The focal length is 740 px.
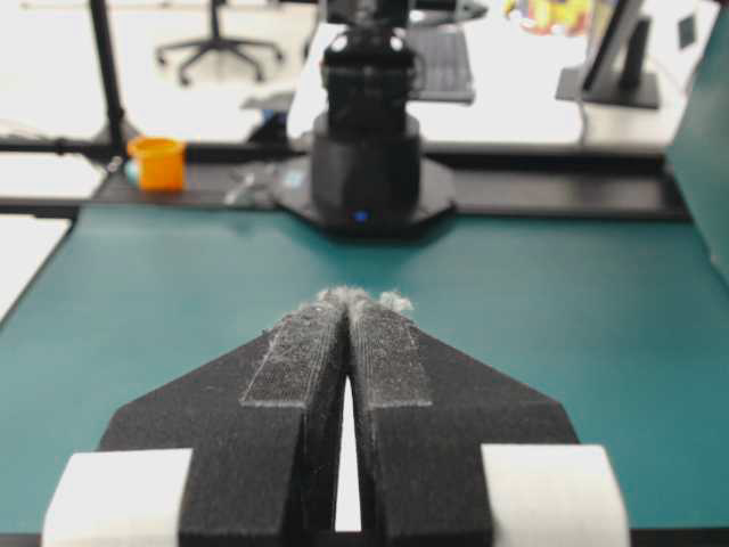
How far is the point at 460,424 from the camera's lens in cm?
8.6

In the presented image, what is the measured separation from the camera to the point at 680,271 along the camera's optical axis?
75.4cm

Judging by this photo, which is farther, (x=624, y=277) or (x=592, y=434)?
(x=624, y=277)

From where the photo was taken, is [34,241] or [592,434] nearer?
[592,434]

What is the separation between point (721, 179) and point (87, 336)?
630 millimetres

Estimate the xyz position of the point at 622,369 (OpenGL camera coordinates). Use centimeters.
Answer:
(21.8, -7.1, -61.4)

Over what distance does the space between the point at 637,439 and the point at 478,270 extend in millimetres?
251

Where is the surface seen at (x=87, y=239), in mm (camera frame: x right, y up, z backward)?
(-287, 46, -779)

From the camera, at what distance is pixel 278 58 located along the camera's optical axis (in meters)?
3.067

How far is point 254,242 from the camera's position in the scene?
78.0 cm

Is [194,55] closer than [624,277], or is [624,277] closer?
[624,277]

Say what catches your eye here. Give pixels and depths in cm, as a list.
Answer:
- orange cup [161, 163]: 84.9 cm

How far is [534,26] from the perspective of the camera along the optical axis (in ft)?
5.855

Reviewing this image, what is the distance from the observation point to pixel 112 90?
1004 millimetres

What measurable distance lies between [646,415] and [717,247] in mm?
270

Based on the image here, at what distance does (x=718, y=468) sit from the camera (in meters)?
0.520

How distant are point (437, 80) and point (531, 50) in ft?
1.133

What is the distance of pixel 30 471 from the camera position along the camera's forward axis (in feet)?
1.652
